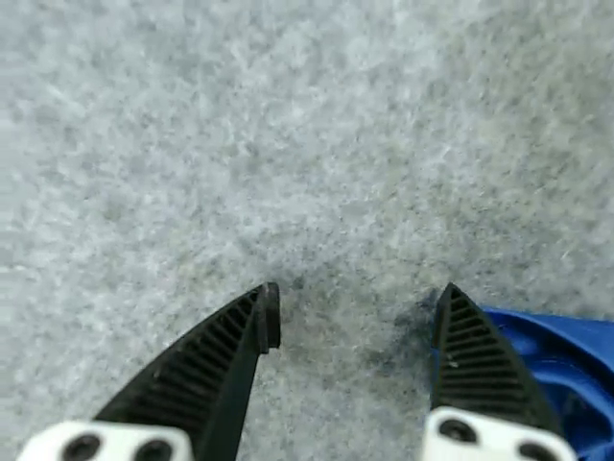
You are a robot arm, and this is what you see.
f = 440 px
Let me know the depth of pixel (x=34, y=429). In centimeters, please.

Around 13.3 cm

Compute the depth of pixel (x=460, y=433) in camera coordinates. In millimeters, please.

Around 74 mm

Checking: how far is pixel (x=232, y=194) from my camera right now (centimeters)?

Around 11.4 cm

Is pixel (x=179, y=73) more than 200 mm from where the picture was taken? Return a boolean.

False

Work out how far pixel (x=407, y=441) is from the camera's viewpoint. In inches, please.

Around 5.6 in

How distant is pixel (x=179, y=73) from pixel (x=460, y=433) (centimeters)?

Around 9.5 cm

